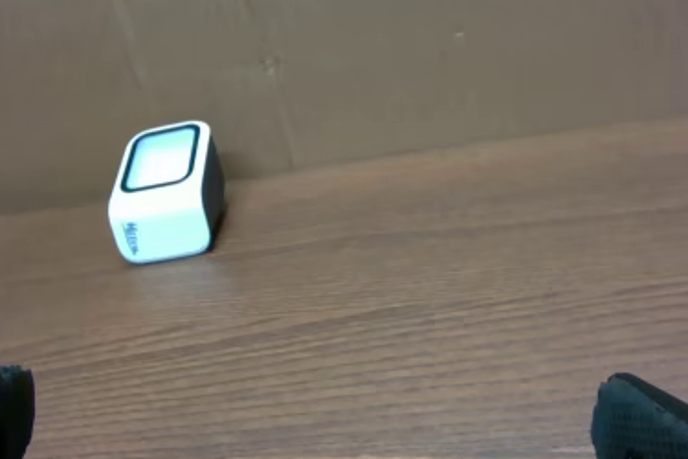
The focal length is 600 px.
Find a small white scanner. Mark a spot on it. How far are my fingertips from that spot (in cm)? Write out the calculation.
Where the fingertips would meet: at (310, 401), depth ≈ 9.5 cm
Small white scanner: at (167, 188), depth ≈ 52.9 cm
Forward = object depth − fingertip depth = 52.9 − 9.5 = 43.4 cm
Right of the fingertips ≈ -12.8 cm
Down from the fingertips ≈ -3.0 cm
Total distance = √(forward² + right² + down²) = √(43.4² + (-12.8)² + (-3.0)²) = 45.3 cm
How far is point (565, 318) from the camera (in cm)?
35.9
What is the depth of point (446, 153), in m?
0.610
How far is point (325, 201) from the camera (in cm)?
57.5
